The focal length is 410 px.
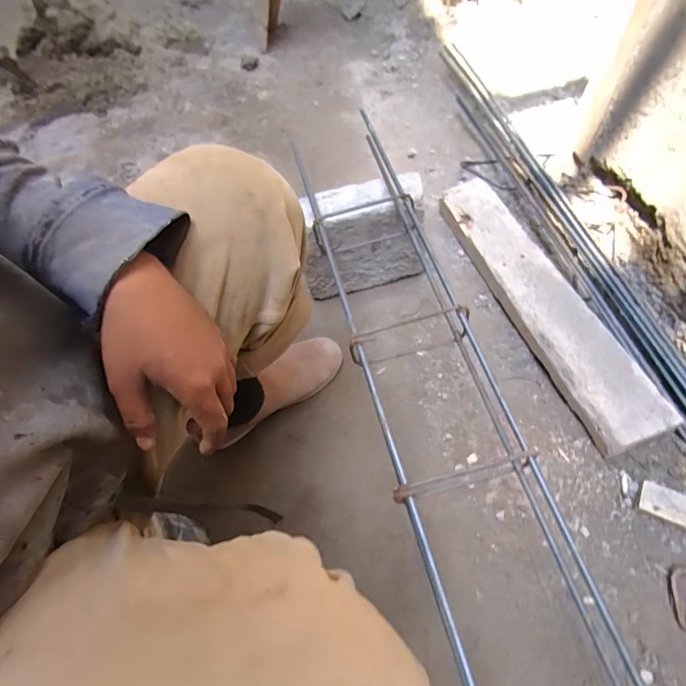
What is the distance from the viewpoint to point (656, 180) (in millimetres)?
575

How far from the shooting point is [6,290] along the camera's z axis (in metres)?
0.26

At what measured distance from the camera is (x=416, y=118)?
1000 mm

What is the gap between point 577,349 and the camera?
0.62m

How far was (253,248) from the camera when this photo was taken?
1.183 ft

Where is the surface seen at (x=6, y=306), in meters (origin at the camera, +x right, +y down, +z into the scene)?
(-0.199, -0.023, 0.264)

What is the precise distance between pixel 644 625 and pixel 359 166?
40.22 inches

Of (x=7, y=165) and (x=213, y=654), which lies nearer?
(x=213, y=654)

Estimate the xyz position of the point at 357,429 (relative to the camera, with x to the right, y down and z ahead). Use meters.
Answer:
(0.027, 0.139, 0.691)

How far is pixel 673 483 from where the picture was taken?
1.849ft

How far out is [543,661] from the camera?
20.38 inches

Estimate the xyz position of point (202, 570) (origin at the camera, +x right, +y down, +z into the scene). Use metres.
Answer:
(-0.074, 0.121, 0.239)

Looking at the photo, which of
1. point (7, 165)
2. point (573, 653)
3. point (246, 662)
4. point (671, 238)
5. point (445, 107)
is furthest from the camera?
point (445, 107)

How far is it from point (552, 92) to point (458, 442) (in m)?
0.89

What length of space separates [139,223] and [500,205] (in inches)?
27.24

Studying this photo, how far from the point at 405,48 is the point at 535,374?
42.18 inches

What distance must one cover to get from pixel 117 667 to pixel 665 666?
1.985ft

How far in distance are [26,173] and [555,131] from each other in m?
1.15

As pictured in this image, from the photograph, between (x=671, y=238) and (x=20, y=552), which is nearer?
(x=20, y=552)

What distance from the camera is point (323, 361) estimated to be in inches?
27.86

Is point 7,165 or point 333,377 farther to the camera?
point 333,377

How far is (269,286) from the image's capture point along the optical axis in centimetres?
38.8

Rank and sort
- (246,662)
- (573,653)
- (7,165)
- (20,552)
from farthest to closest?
(573,653) > (7,165) > (20,552) > (246,662)
